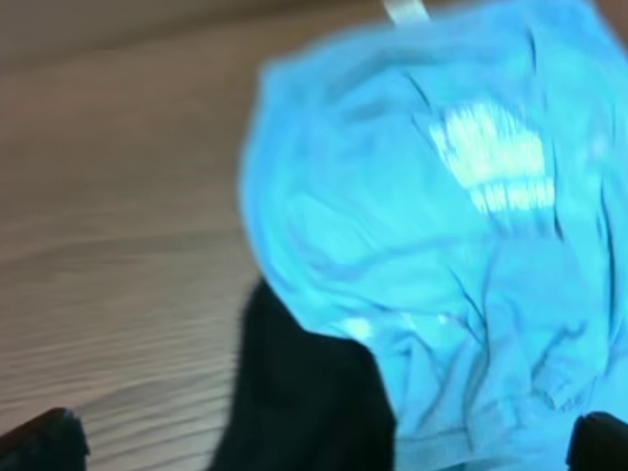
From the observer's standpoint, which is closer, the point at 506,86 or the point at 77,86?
the point at 506,86

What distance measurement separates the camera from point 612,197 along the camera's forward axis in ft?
1.029

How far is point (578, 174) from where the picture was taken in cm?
32.3

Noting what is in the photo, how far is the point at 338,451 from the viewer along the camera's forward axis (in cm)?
30.3

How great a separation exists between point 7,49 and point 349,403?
1.145 feet

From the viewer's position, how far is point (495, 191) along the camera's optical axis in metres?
0.328

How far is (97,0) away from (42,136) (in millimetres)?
103

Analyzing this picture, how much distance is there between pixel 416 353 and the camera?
30.4 cm

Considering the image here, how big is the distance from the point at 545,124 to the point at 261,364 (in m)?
0.231

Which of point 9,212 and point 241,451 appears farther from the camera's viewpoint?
point 9,212

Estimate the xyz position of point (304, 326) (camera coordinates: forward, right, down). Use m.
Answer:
(0.321, -0.005, 0.054)

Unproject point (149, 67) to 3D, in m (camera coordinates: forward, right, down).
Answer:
(0.403, -0.121, -0.124)

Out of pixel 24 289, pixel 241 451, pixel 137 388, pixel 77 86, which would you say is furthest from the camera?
pixel 77 86

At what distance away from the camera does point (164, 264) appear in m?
0.356

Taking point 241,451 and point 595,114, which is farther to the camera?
point 595,114

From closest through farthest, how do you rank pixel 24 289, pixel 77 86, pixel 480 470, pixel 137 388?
pixel 480 470
pixel 137 388
pixel 24 289
pixel 77 86

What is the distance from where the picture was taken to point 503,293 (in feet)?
0.989

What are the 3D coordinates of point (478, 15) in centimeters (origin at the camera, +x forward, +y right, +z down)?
(37.5, 11.5, -15.3)

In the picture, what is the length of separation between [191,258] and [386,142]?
147 millimetres

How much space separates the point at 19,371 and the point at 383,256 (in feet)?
0.784

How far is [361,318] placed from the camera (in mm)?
314

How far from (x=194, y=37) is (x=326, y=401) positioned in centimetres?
27.9

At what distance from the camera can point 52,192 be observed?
37.8cm
